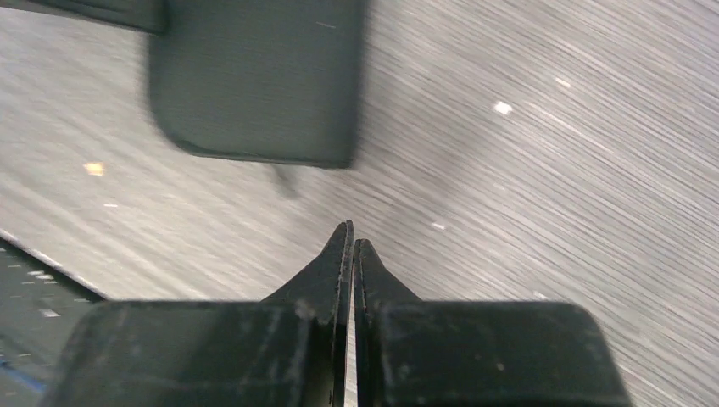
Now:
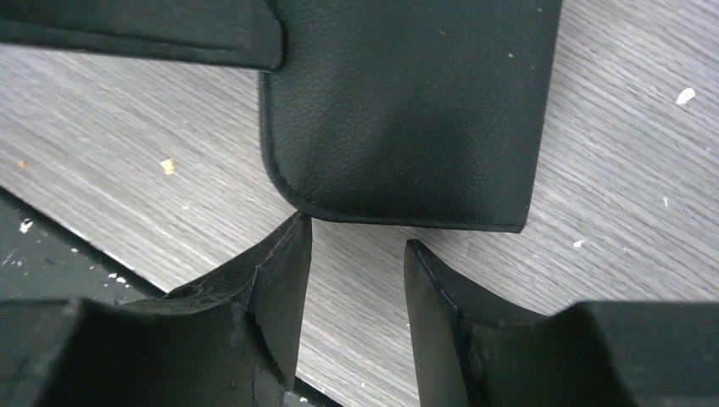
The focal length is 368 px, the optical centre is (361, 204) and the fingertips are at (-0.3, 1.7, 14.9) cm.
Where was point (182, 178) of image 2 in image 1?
[111, 179]
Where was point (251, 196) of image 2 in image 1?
[173, 193]
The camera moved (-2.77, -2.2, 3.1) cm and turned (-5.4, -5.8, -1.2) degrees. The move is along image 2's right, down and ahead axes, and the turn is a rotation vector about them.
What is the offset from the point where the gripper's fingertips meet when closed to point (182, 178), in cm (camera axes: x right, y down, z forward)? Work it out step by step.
Match in image 1: (111, 179)
Lens distortion: small
Without the rotation = (111, 179) rotated by (5.4, 5.8, 1.2) degrees = (161, 142)
Parallax in y = 142 - 178 = -36 px
Pixels from centre = 142 - 204 = -62 px
Depth = (focal length · move down - pixels from centre · move ahead) / parallax = (368 · (-2.2) - (-62) · 3.1) / (-36) = (-809.6 - (-192.2)) / (-36) = -617.4 / (-36) = 17.1 cm
Right of the camera = (x - centre x) · depth / focal length = (182 - 361) · 17.1 / 368 = -8.3 cm
Down from the camera = (y - centre y) · depth / focal length = (178 - 204) · 17.1 / 368 = -1.2 cm
Offset = (right, down, depth) - fingertips = (-8.3, -1.2, 17.1) - (-0.3, 1.7, 14.9) = (-8.0, -2.9, 2.2) cm
Between the fingers? no
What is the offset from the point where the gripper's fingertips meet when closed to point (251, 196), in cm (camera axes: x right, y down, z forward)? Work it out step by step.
Match in image 1: (173, 193)
Lens distortion: small
Without the rotation = (173, 193) rotated by (5.4, 5.8, 1.2) degrees = (217, 156)
Parallax in y = 156 - 196 = -40 px
Pixels from centre = 156 - 204 = -48 px
Depth = (focal length · move down - pixels from centre · move ahead) / parallax = (368 · (-2.2) - (-48) · 3.1) / (-40) = (-809.6 - (-148.8)) / (-40) = -660.8 / (-40) = 16.5 cm
Right of the camera = (x - centre x) · depth / focal length = (251 - 361) · 16.5 / 368 = -4.9 cm
Down from the camera = (y - centre y) · depth / focal length = (196 - 204) · 16.5 / 368 = -0.4 cm
Offset = (right, down, depth) - fingertips = (-4.9, -0.4, 16.5) - (-0.3, 1.7, 14.9) = (-4.6, -2.1, 1.6) cm
Between the fingers? no
